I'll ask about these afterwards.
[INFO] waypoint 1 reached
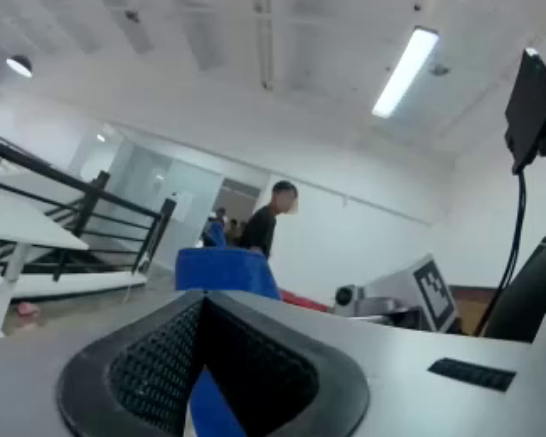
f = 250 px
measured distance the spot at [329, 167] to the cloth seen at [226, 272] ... 3.7 m
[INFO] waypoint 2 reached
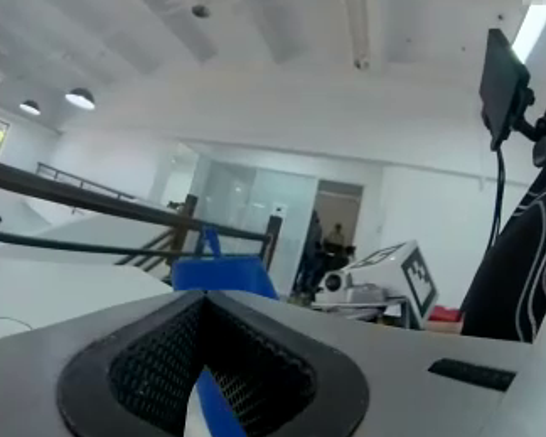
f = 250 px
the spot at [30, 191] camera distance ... 0.6 m
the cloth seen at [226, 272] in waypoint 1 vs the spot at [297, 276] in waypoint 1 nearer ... the cloth seen at [226, 272] in waypoint 1
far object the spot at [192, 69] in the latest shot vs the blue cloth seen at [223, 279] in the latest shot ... the spot at [192, 69] in the latest shot
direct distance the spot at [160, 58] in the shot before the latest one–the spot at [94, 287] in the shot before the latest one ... 4.1 m
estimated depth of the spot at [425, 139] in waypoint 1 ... 3.8 m
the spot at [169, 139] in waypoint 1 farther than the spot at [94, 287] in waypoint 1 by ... 1.4 m
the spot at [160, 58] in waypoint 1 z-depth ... 3.8 m
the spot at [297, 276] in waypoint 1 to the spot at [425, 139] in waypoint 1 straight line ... 2.8 m
